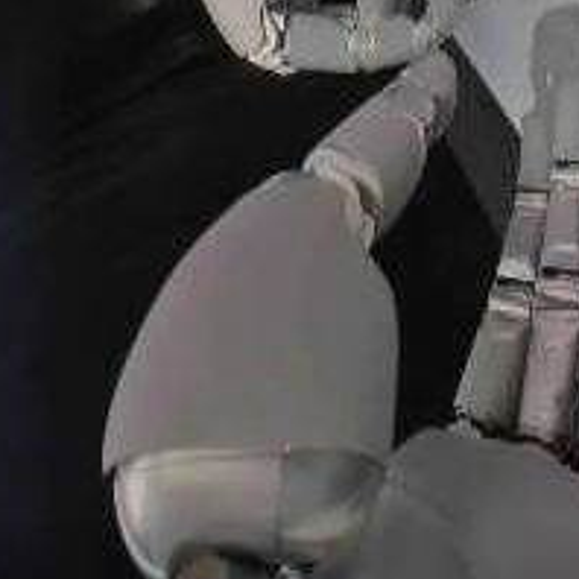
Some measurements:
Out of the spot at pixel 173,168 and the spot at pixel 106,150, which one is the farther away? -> The spot at pixel 106,150
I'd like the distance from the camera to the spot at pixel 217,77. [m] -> 1.24 m
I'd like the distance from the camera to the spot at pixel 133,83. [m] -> 1.30 m
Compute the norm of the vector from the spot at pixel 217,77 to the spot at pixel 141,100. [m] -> 0.31 m
